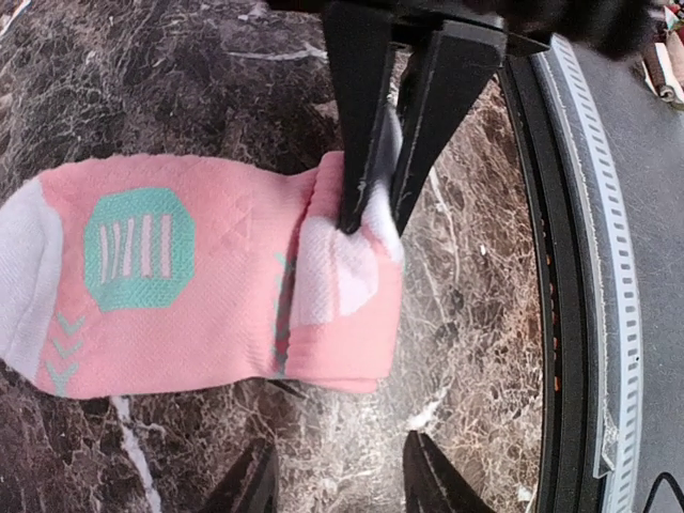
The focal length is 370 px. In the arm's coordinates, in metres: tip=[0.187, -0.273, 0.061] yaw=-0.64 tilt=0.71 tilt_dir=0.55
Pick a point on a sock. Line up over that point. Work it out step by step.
Sock: pixel (162, 273)
Where the gripper would land: (303, 419)
Error right in the image ≈ -0.055 m
Error up in the image ≈ 0.055 m
Image right, in the arm's axes = (cos(yaw), sin(yaw)) = (cos(-0.64), sin(-0.64)) = (0.802, -0.597)
Image up, in the arm's axes = (-sin(yaw), cos(yaw)) = (0.597, 0.802)
Move = error right × image right + error up × image up = -0.055 × (0.802, -0.597) + 0.055 × (0.597, 0.802) = (-0.011, 0.077) m
Target = tip + move = (0.187, -0.273) + (-0.011, 0.077) = (0.176, -0.196) m
Distance to move = √((-0.011)² + 0.077²) = 0.078 m
Lined up already (within 0.02 m)? 0.078 ≥ 0.02, so no
